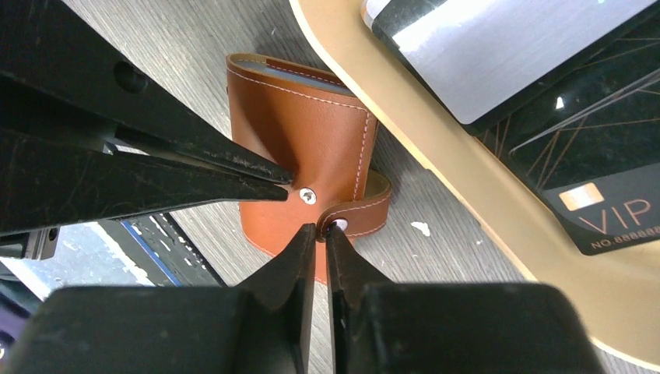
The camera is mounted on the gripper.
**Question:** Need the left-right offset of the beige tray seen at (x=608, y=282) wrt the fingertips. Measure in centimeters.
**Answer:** right: 11.0

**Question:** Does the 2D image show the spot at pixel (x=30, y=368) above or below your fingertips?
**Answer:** below

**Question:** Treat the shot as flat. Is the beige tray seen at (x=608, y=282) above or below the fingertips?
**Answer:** below

